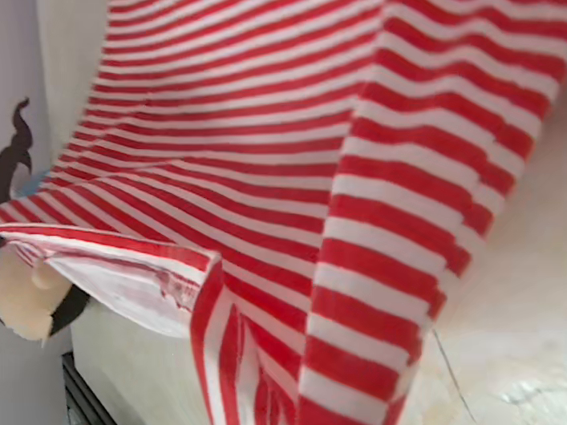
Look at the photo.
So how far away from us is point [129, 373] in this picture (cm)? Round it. 54 centimeters
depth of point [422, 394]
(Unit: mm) 215 millimeters
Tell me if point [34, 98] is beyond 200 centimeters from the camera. no
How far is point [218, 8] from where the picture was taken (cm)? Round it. 29 centimeters
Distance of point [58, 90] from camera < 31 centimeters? no
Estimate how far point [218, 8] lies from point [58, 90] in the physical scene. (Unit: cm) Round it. 41 centimeters
